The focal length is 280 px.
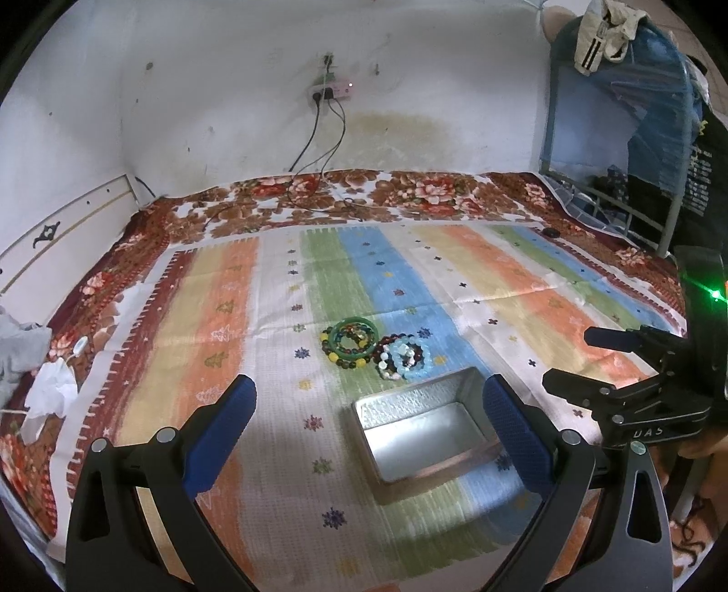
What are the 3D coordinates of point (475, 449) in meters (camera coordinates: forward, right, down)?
(0.206, 0.092, 0.128)

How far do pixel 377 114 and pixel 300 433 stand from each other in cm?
121.2

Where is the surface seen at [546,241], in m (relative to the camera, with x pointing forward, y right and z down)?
(0.846, 0.638, -0.216)

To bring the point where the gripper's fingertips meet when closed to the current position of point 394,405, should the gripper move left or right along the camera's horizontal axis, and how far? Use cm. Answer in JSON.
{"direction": "right", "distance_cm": 2.7}

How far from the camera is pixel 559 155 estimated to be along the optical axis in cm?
120.2

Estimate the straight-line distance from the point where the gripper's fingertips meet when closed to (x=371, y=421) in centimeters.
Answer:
17.5

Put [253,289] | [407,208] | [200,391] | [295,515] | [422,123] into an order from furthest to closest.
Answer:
[422,123] → [407,208] → [253,289] → [200,391] → [295,515]

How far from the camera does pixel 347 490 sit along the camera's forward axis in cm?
23.2

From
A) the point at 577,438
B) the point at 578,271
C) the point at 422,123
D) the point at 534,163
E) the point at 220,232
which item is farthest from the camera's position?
the point at 534,163

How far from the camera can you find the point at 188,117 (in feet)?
2.699

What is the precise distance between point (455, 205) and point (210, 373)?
1025mm

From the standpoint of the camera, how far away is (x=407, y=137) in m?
1.104

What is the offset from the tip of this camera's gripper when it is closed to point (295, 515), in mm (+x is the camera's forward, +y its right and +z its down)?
(72, -69, 169)

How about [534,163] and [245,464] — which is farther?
[534,163]

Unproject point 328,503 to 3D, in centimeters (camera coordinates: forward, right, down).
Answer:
(21.8, -3.9, 19.6)

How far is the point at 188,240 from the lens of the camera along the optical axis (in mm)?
729

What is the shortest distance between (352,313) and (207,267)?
399 millimetres

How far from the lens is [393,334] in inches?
17.22

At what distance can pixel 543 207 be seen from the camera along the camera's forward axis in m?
1.096

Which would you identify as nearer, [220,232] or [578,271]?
[578,271]

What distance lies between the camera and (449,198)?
1055 mm

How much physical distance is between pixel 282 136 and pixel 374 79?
46.9 centimetres

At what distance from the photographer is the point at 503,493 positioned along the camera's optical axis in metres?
0.221

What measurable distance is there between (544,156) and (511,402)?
1734 mm

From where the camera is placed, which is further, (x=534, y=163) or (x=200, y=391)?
(x=534, y=163)

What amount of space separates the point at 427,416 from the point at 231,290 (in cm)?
43.5

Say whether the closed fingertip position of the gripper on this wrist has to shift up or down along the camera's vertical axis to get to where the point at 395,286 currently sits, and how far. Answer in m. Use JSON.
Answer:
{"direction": "up", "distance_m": 0.063}
